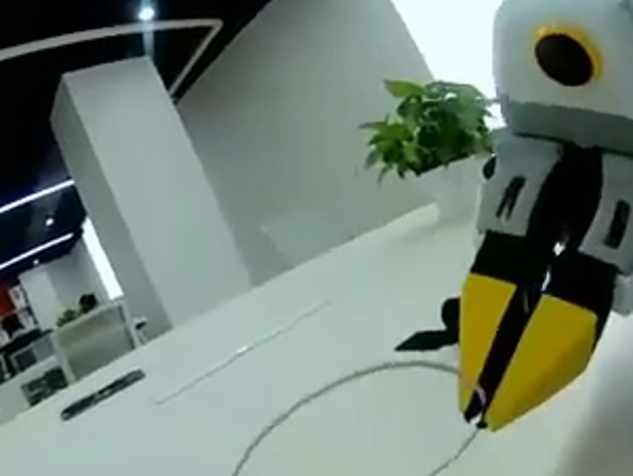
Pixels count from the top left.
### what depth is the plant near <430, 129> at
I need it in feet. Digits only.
3.2

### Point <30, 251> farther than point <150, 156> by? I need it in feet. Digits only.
6.2

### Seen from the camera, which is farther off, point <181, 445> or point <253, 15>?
point <253, 15>

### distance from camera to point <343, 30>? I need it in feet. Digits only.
8.9

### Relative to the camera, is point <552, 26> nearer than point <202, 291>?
Yes.

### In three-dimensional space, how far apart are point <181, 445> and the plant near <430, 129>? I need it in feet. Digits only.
2.8

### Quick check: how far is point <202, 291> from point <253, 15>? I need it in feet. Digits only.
7.1

